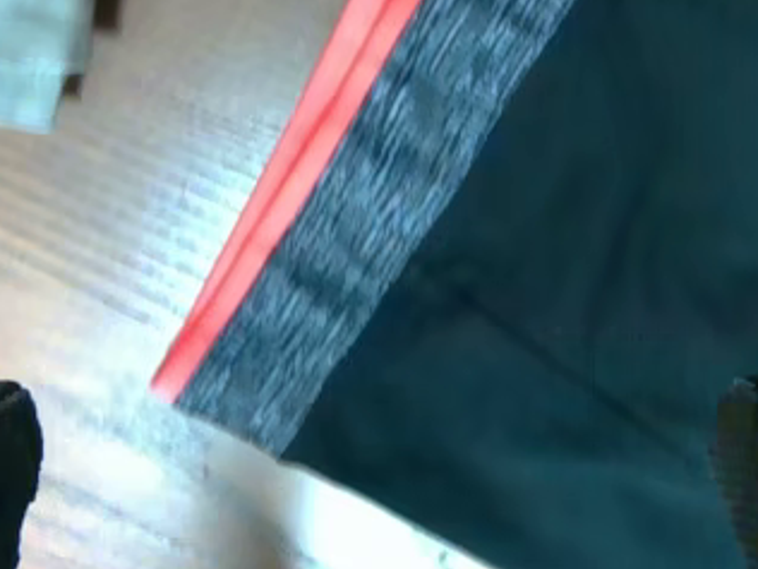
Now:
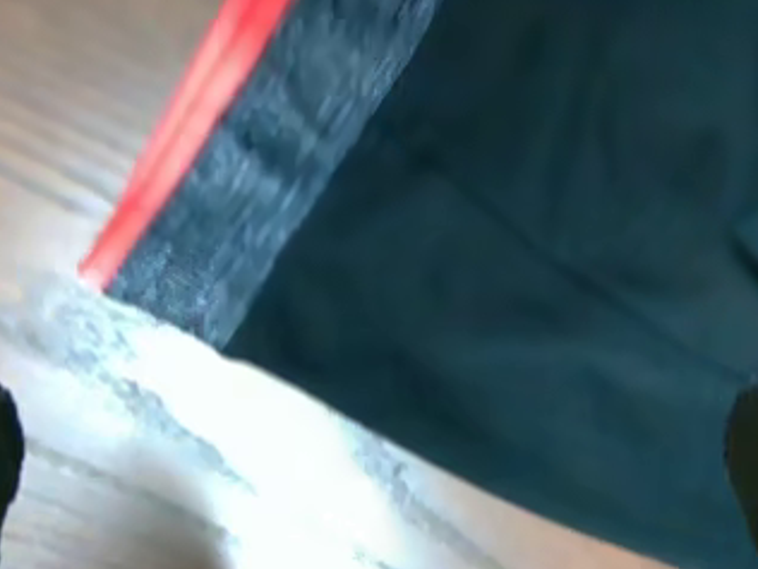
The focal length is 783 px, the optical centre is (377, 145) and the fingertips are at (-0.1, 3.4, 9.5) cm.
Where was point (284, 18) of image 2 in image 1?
[329, 164]
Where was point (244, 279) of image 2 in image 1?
[295, 400]
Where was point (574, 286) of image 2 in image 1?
[611, 412]
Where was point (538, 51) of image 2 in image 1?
[579, 192]
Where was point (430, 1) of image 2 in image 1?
[470, 145]
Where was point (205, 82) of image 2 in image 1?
[257, 224]
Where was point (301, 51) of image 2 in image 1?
[344, 195]
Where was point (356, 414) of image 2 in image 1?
[409, 514]
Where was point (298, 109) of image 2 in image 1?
[343, 247]
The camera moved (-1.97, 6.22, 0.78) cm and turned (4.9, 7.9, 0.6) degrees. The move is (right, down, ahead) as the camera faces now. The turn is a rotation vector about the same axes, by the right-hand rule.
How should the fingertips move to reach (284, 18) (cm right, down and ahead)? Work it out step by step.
In image 1: (329, 164)
Lens distortion: small
With the camera's turn undone = (329, 164) rotated by (-4.9, -7.9, -0.6) degrees = (219, 233)
Shift in y = 233 - 18 = 215 px
Pixels from centre = 233 - 145 = 88 px
Depth = (focal length × move down - pixels from centre × move ahead) / shift = (783 × 6.22 - 88 × 0.78) / 215 = (4870.26 - 68.64) / 215 = 4801.62 / 215 = 22.3 cm
Right of the camera = (x - centre x) × depth / focal length = (284 - 377) × 22.3 / 783 = -2.6 cm
Down from the camera = (y - centre y) × depth / focal length = (18 - 145) × 22.3 / 783 = -3.6 cm
Offset = (right, down, depth) - fingertips = (-2.6, -3.6, 22.3) - (-0.1, 3.4, 9.5) = (-2.5, -7.0, 12.8) cm
Would closing now pinch that exact spot? no
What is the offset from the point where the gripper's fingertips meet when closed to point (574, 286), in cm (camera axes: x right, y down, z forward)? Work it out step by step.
In image 1: (611, 412)
Lens distortion: small
With the camera's turn undone = (611, 412) rotated by (-4.9, -7.9, -0.6) degrees = (506, 477)
Shift in y = 477 - 286 = 191 px
Pixels from centre = 477 - 145 = 332 px
Depth = (focal length × move down - pixels from centre × move ahead) / shift = (783 × 6.22 - 332 × 0.78) / 191 = (4870.26 - 258.96) / 191 = 4611.3 / 191 = 24.1 cm
Right of the camera = (x - centre x) × depth / focal length = (574 - 377) × 24.1 / 783 = 6.1 cm
Down from the camera = (y - centre y) × depth / focal length = (286 - 145) × 24.1 / 783 = 4.3 cm
Offset = (right, down, depth) - fingertips = (6.1, 4.3, 24.1) - (-0.1, 3.4, 9.5) = (6.2, 0.9, 14.6) cm
Would closing now pinch that exact spot? no
